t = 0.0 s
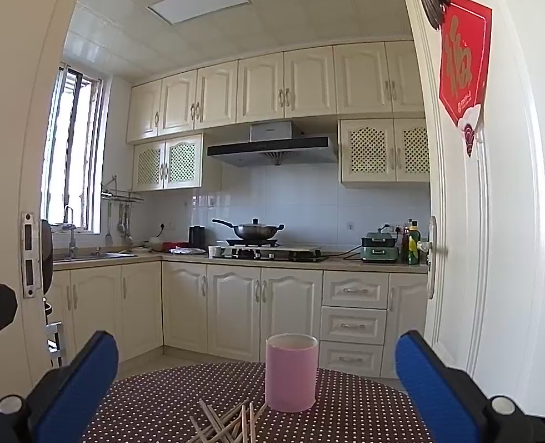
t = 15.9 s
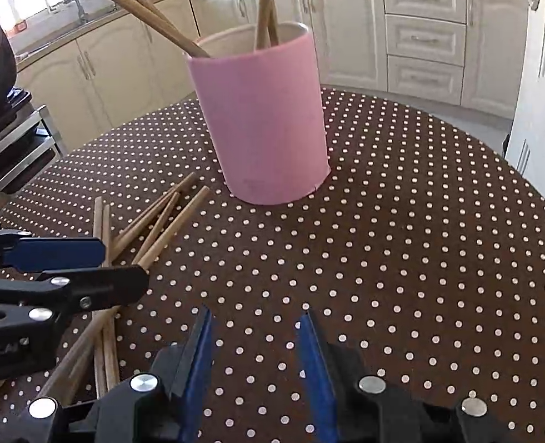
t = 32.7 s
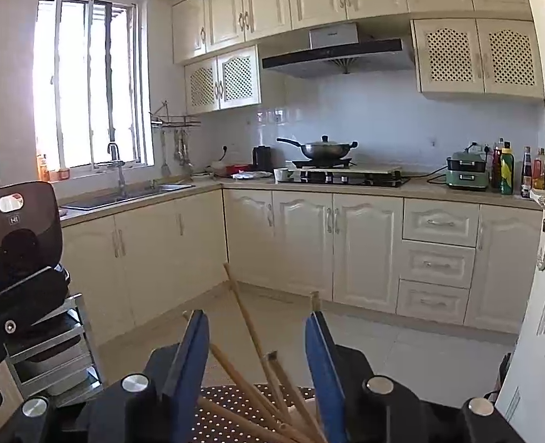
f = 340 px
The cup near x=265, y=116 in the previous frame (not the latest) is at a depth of 0.6 feet.
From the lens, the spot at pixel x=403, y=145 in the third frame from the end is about 7.0 feet away.
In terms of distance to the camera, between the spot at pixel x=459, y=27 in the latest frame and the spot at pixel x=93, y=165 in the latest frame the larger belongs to the spot at pixel x=93, y=165 in the latest frame.
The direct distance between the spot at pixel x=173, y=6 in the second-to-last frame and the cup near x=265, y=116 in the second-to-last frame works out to 6.8 feet.
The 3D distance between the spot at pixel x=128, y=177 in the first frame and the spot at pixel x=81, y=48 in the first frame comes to 4.0 feet.
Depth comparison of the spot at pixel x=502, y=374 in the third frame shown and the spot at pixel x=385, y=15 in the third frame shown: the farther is the spot at pixel x=385, y=15 in the third frame shown.
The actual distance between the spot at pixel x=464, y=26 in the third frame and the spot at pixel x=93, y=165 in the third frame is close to 8.1 feet.
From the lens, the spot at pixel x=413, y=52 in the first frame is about 6.6 feet away.
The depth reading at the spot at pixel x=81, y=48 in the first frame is 6.8 feet.
